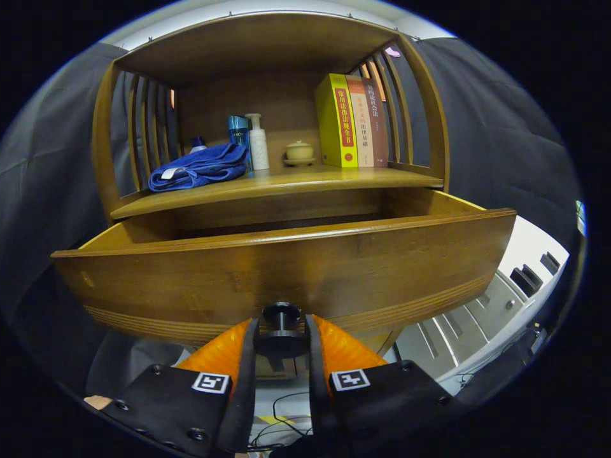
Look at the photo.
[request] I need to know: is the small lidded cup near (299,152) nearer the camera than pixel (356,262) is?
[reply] No
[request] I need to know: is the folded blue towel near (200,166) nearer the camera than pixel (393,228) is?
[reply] No
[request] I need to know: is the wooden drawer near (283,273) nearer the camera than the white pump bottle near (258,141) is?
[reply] Yes
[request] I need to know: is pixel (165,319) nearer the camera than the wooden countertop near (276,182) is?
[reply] Yes
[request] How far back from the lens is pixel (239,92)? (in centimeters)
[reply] Approximately 45.5 cm.
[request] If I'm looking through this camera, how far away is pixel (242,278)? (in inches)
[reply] The depth is 5.1 in.
